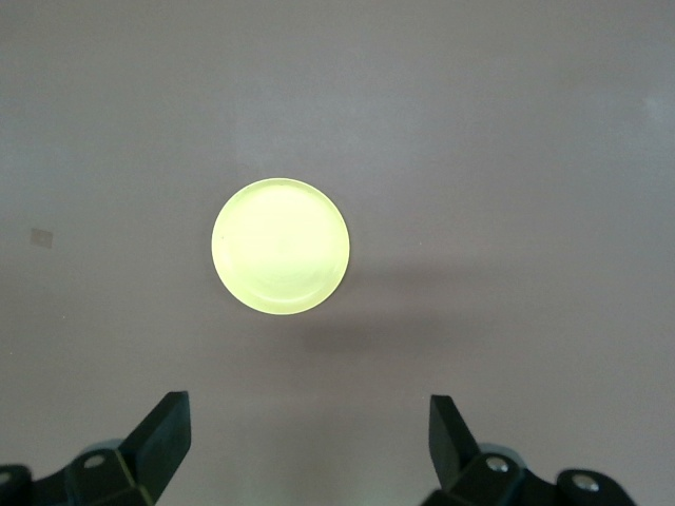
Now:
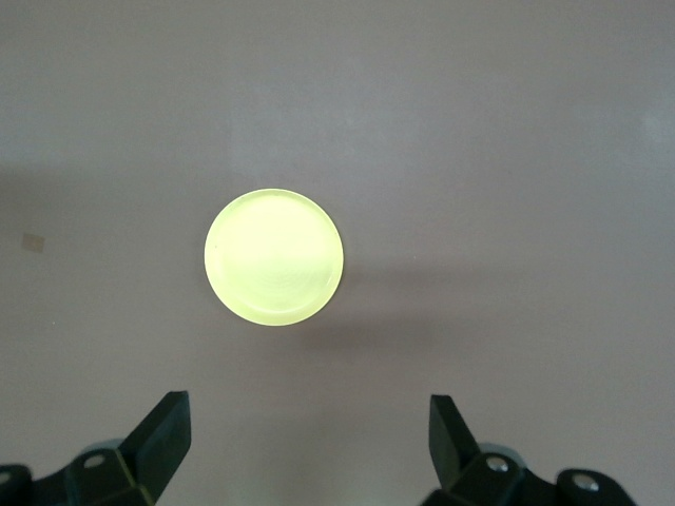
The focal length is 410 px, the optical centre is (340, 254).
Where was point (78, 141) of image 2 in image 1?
[84, 136]
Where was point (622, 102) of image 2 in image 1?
[625, 84]
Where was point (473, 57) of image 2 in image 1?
[474, 43]
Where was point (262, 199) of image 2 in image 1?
[267, 189]
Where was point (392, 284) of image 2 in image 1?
[399, 271]
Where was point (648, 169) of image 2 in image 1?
[651, 150]
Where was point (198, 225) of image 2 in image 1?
[205, 216]
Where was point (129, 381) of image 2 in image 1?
[138, 373]
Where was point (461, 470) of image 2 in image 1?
on the gripper
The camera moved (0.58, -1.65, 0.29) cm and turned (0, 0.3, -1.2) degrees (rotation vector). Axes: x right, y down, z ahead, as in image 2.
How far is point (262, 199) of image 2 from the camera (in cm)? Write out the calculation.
Same point in image 1: (267, 189)
Lens distortion: small
Corrected for the turn = (267, 189) rotated by (0, -0.3, 1.2) degrees = (266, 187)
Disparity in y = 187 - 199 = -12 px
Pixels from centre = 187 - 254 = -67 px
Depth = (focal length * move down - pixels from centre * move ahead) / disparity = (410 * (-1.65) - (-67) * 0.29) / (-12) = (-676.5 - (-19.43)) / (-12) = -657.07 / (-12) = 54.8 cm
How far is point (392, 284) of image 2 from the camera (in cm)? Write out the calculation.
Same point in image 1: (399, 271)
Lens distortion: small
Corrected for the turn = (399, 271) rotated by (0, -0.3, 1.2) degrees = (396, 272)
Disparity in y = 272 - 284 = -12 px
Pixels from centre = 272 - 254 = 18 px
Depth = (focal length * move down - pixels from centre * move ahead) / disparity = (410 * (-1.65) - 18 * 0.29) / (-12) = (-676.5 - 5.22) / (-12) = -681.72 / (-12) = 56.8 cm
